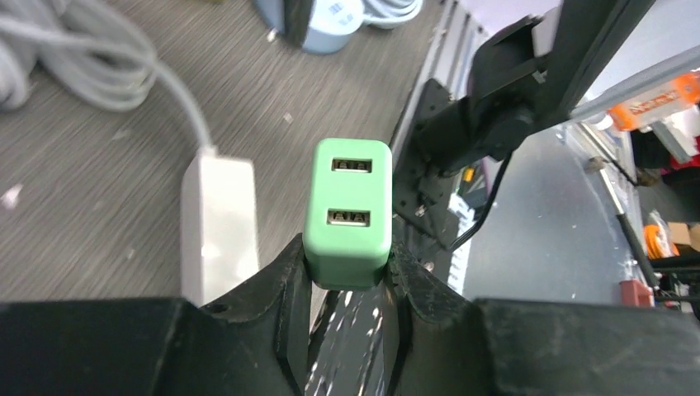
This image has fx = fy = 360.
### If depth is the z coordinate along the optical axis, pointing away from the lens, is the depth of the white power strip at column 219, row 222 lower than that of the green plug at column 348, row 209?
no

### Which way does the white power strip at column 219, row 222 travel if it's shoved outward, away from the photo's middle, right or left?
left

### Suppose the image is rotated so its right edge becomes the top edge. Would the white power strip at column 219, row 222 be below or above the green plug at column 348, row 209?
below

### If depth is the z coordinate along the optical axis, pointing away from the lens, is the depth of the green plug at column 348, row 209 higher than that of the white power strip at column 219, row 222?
no

